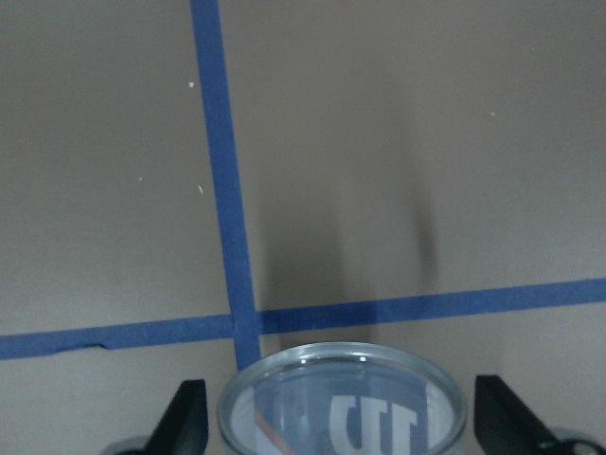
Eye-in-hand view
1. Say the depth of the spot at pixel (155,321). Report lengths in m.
0.176 m.
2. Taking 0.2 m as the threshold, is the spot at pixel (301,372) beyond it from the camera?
No.
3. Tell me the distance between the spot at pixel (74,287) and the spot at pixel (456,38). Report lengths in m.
0.177 m.
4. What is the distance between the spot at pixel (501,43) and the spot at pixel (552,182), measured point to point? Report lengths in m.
0.058 m.
